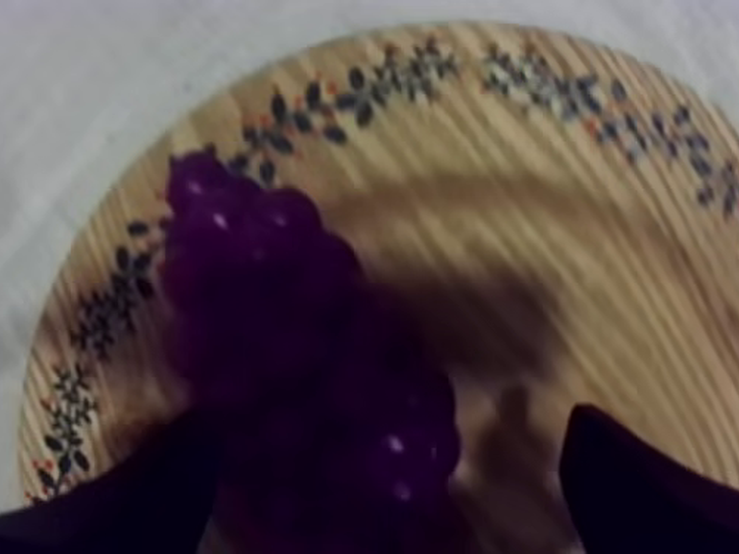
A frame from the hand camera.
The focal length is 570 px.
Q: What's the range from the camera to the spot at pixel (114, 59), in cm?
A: 19.8 centimetres
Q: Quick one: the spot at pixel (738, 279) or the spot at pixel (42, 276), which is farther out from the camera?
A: the spot at pixel (42, 276)
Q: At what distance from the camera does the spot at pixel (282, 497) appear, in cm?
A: 17.6 centimetres
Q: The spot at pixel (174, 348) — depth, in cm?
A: 18.3 centimetres
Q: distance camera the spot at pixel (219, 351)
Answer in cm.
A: 17.6 centimetres
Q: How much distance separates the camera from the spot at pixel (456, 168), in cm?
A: 18.0 centimetres
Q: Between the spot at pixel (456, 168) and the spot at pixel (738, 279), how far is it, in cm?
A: 10.7 centimetres
